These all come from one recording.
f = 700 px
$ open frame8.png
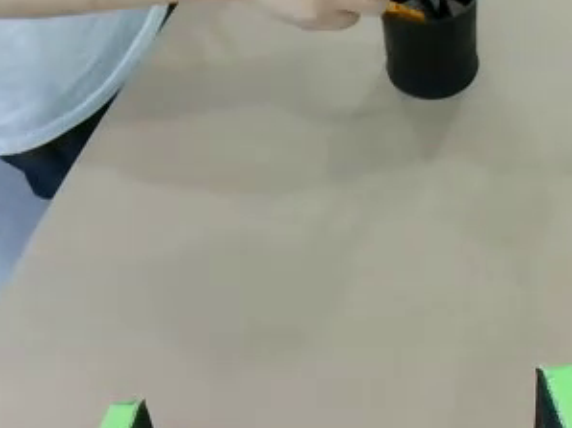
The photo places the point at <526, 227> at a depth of 51 centimeters.
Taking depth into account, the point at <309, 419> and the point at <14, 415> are 25 centimeters apart.
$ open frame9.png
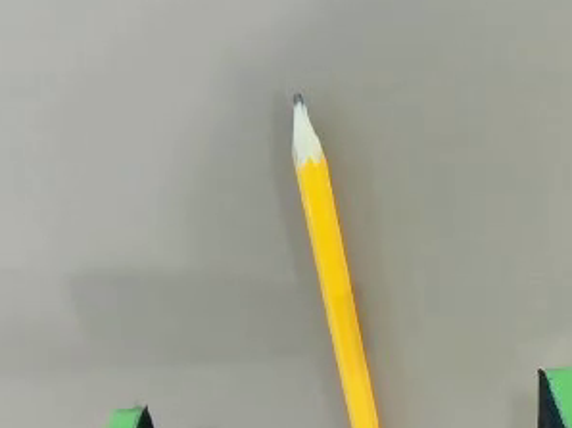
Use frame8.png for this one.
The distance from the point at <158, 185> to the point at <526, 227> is 31 centimeters.
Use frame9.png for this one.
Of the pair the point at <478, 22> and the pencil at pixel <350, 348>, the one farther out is the pencil at pixel <350, 348>.
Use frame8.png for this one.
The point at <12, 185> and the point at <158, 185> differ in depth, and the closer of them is the point at <158, 185>.
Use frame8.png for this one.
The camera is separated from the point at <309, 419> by 49 centimeters.
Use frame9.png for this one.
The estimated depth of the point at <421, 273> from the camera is 17 centimeters.
